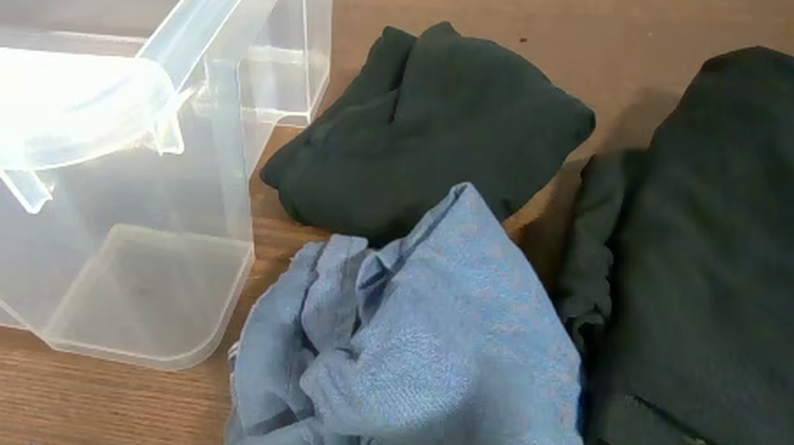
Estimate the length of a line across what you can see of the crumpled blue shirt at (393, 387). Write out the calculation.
Real span ≈ 11.5 cm
Endpoints: (230, 387), (581, 387)
Span in the image = 581 − 230 = 351 px
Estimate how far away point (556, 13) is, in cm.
42.8
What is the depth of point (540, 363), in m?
0.178
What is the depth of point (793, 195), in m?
0.229
